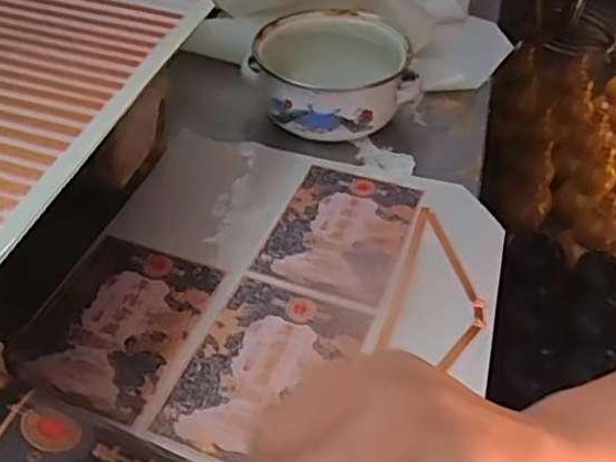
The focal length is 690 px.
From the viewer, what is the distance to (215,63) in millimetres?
703

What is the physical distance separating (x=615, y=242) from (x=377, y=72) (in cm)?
66.3

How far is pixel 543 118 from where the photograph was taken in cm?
129.7

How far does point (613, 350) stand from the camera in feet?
2.886

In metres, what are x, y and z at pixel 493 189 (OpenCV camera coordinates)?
(0.324, -0.072, 1.208)

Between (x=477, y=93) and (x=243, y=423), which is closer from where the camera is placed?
(x=243, y=423)

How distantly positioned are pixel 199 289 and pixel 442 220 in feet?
0.640

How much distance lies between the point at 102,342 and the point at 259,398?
0.106 m

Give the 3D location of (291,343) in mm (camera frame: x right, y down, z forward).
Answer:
(-11, 72, 446)

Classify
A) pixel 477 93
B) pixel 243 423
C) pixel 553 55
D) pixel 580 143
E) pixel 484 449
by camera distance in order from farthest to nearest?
pixel 553 55 → pixel 580 143 → pixel 477 93 → pixel 243 423 → pixel 484 449

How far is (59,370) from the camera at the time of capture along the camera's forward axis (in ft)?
1.364

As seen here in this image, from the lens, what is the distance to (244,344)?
17.41 inches

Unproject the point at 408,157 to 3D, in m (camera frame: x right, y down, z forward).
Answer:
(0.087, -0.063, 0.598)

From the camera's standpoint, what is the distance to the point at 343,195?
55.7 centimetres

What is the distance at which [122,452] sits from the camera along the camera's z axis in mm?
237

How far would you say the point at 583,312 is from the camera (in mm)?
921

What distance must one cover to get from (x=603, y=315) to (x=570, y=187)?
416 mm

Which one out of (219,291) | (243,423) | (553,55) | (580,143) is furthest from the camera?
(553,55)

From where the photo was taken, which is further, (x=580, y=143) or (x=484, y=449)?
(x=580, y=143)

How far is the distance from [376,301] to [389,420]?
0.283m

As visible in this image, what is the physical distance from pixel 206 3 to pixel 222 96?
180 mm

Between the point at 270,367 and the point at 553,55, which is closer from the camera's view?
the point at 270,367

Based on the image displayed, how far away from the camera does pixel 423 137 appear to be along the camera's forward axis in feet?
2.025
